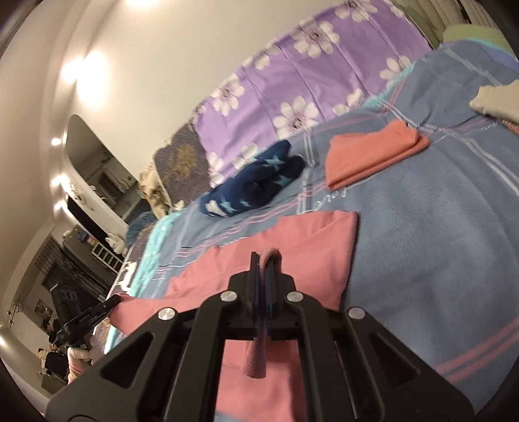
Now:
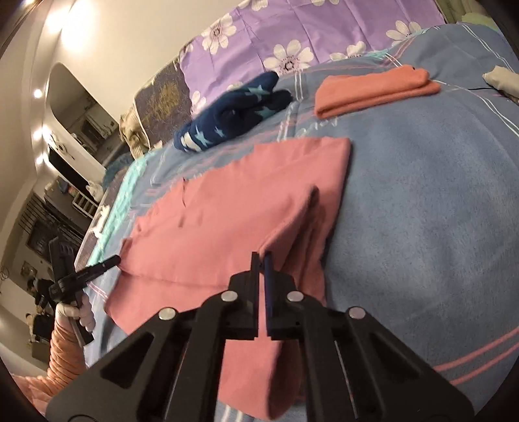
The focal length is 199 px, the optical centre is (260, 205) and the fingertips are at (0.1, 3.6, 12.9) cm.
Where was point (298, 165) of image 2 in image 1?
[317, 237]
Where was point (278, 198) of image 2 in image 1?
[303, 266]
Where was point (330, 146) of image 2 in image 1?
[341, 220]
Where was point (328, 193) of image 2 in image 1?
[342, 262]
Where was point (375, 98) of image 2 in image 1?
[376, 166]
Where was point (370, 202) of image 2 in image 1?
[373, 264]
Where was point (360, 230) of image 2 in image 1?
[366, 286]
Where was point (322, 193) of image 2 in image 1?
[337, 262]
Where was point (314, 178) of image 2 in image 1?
[330, 249]
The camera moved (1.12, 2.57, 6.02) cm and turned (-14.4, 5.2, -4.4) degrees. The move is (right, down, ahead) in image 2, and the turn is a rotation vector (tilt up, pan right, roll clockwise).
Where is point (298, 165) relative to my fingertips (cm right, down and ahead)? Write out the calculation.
Match in image 1: (317, 237)
Lens distortion: too large to triangulate
Depth ≈ 21.2 cm
Right of the camera = (x - centre x) × depth / focal length = (298 - 260) × 21.2 / 199 = 4.0 cm
Down from the camera = (y - centre y) × depth / focal length = (165 - 205) × 21.2 / 199 = -4.3 cm
From the fingertips = (right, down, depth) - fingertips = (4.0, -4.3, 21.2) - (0.1, 3.6, 12.9) = (3.9, -7.9, 8.3) cm
Is that point where the fingertips would close? no
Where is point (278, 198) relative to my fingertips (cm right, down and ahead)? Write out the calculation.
Match in image 1: (303, 266)
Lens distortion: too large to triangulate
Depth ≈ 19.3 cm
Right of the camera = (x - centre x) × depth / focal length = (278 - 260) × 19.3 / 199 = 1.7 cm
Down from the camera = (y - centre y) × depth / focal length = (198 - 205) × 19.3 / 199 = -0.7 cm
From the fingertips = (right, down, depth) - fingertips = (1.7, -0.7, 19.3) - (0.1, 3.6, 12.9) = (1.6, -4.3, 6.4) cm
Is that point where the fingertips would close? no
